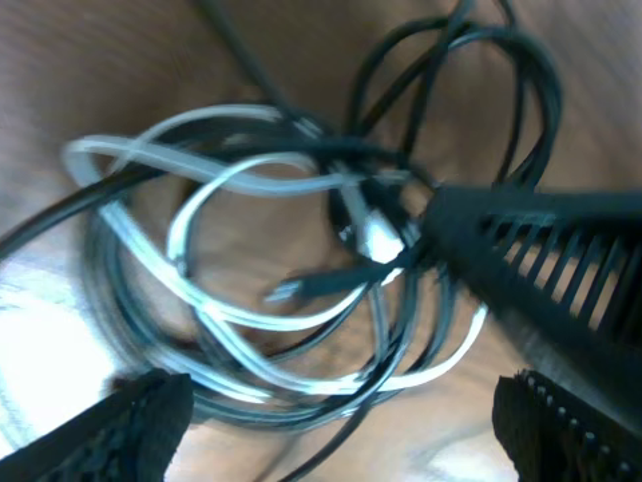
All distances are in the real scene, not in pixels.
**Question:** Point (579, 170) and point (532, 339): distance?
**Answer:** 22.9 cm

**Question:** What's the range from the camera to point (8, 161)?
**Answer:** 14.5 cm

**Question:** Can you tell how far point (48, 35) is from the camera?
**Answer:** 14.4 cm

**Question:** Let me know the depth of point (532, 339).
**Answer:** 10.2 cm

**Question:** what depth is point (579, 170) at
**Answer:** 28.2 cm

